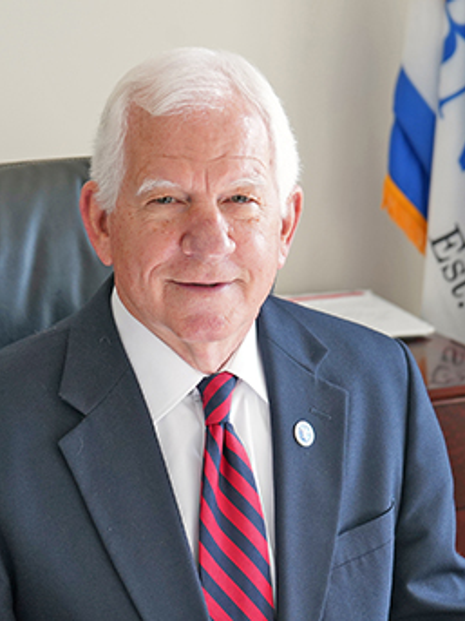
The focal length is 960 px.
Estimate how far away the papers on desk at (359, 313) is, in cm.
207.9
